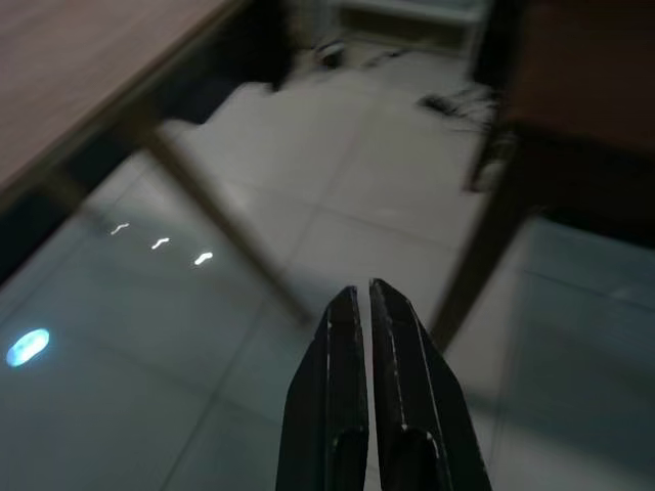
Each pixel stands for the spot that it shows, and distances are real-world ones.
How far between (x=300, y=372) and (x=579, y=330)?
3.194 ft

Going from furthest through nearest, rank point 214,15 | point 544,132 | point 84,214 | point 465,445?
1. point 84,214
2. point 214,15
3. point 544,132
4. point 465,445

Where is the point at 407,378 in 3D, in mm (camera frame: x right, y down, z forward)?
(13, 24, 73)

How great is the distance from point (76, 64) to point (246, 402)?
0.673m

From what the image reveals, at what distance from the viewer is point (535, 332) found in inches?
34.70

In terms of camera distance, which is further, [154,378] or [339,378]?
[154,378]

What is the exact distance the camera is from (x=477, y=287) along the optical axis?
46.5 centimetres

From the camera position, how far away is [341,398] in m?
0.072

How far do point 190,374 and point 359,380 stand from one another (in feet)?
2.881

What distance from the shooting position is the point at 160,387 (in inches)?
33.47

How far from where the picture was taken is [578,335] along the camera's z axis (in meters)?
0.877

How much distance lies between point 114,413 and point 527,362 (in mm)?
847

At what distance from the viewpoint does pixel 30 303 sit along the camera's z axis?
96.1 centimetres

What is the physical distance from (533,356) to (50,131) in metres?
0.895

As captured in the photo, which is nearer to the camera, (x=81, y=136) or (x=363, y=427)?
(x=363, y=427)

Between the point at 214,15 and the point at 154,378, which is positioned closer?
the point at 214,15

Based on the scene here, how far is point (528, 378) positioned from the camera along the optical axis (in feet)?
2.748

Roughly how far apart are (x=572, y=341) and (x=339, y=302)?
946 millimetres

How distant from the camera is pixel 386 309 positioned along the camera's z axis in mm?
90

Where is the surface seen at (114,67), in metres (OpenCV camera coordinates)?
(-0.186, -0.148, 0.353)

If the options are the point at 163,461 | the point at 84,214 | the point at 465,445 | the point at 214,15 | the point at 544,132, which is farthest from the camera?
the point at 84,214

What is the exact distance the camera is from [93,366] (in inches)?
34.49

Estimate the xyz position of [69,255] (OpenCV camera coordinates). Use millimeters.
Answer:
(-659, 38, 1036)
